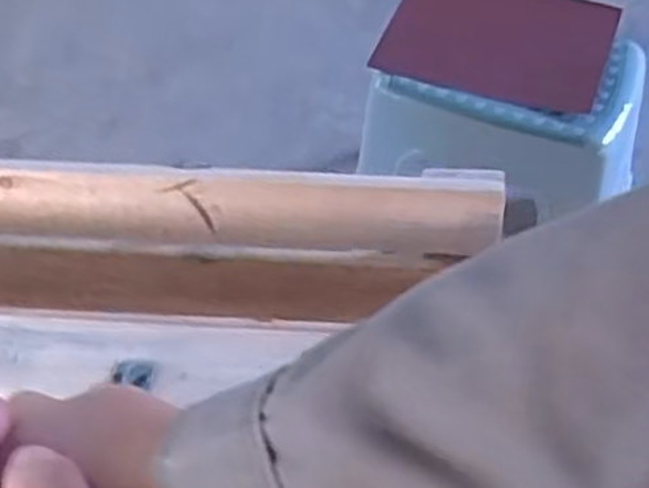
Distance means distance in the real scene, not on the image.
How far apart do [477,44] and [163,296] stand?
650 millimetres

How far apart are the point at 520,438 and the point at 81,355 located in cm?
34.6

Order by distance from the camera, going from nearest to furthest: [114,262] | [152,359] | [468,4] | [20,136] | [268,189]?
[152,359]
[268,189]
[114,262]
[468,4]
[20,136]

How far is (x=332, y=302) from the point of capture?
2.394 feet

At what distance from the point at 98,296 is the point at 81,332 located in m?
0.177

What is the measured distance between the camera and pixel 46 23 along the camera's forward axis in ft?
5.402

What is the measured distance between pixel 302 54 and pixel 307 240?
99.7cm

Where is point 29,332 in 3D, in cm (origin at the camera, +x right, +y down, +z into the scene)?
(-17.8, 5.4, 57.7)

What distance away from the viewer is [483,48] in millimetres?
1220

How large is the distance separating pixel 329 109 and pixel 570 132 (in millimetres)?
527

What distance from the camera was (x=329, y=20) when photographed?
5.417 feet

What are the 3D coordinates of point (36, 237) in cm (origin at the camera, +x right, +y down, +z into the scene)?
(-21.7, -0.5, 72.1)

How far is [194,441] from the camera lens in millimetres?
331

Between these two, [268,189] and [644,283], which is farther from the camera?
[268,189]

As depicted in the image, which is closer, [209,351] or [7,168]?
[209,351]

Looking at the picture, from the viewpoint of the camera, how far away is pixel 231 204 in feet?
2.221

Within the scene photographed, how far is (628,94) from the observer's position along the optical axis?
3.534ft

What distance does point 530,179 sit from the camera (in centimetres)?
106.0

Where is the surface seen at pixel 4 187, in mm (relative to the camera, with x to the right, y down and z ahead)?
(-229, -40, 688)

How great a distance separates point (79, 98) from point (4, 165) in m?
0.978

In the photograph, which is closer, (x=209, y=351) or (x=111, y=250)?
(x=209, y=351)

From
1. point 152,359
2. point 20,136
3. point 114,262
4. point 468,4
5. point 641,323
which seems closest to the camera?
point 641,323

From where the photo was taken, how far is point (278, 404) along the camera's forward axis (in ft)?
1.062
